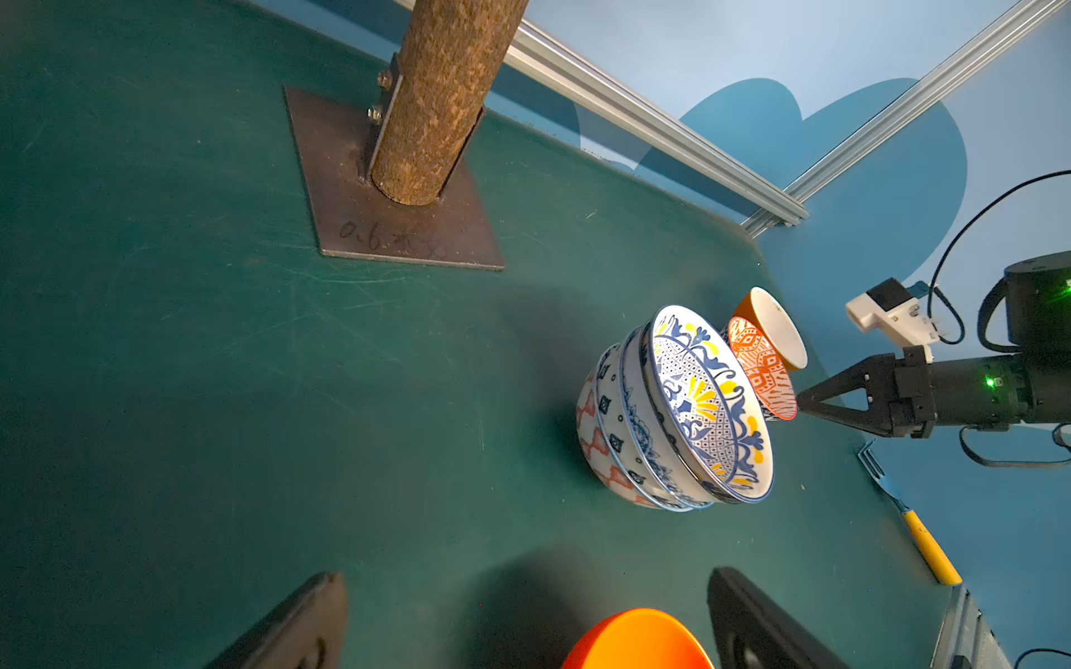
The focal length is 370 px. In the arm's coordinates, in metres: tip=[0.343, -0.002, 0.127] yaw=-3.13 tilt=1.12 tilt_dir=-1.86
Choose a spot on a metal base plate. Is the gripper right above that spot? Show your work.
Metal base plate: pixel (405, 232)
Spot straight below the gripper: (400, 592)
Error right in the picture ≈ -0.037 m
Error up in the picture ≈ 0.205 m
Picture right, in the arm's axes = (cos(yaw), sin(yaw)) = (cos(-3.13), sin(-3.13)) = (-1.000, -0.012)
Picture up, in the arm's axes = (-sin(yaw), cos(yaw)) = (0.012, -1.000)
Move = error right × picture right + error up × picture up = -0.037 × (-1.000, -0.012) + 0.205 × (0.012, -1.000) = (0.039, -0.205) m
Goal = tip + move = (0.343, -0.002) + (0.039, -0.205) = (0.382, -0.207) m
Distance to move = √(0.039² + (-0.205)²) = 0.209 m
Lined up (within 0.02 m)? 0.209 ≥ 0.02, so no
